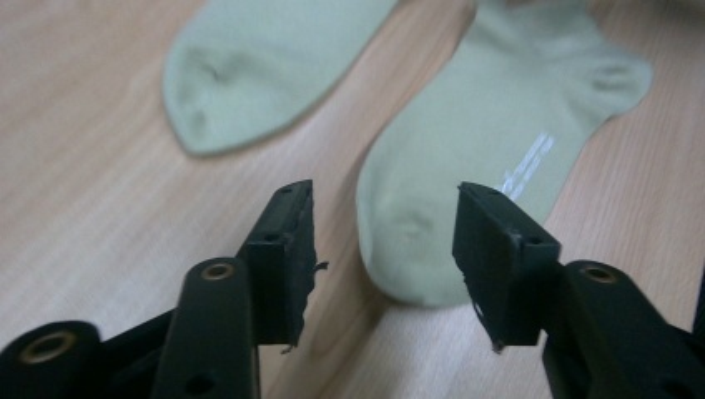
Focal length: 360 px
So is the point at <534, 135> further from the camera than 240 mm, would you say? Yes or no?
no

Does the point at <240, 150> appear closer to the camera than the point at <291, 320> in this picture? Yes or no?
no

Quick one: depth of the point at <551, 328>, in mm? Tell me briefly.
Approximately 73 mm.

